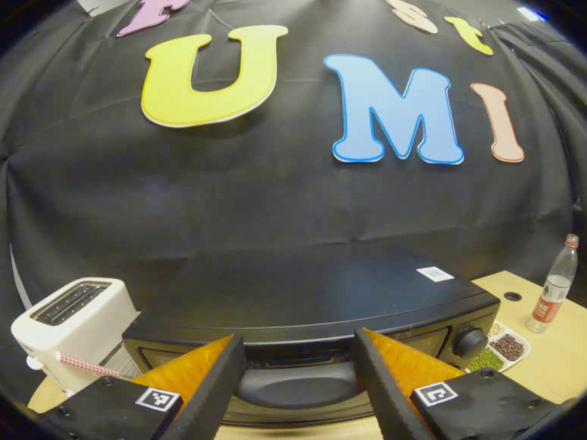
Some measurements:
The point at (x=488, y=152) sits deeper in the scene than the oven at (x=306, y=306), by 12 inches.
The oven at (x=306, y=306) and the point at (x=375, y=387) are 5 inches apart.
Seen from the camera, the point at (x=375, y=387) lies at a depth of 3 inches.
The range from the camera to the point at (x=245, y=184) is 18 inches.
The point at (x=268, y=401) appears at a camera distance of 4 inches.
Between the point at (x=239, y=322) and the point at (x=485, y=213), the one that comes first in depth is the point at (x=239, y=322).
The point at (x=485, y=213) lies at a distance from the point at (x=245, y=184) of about 25 inches.
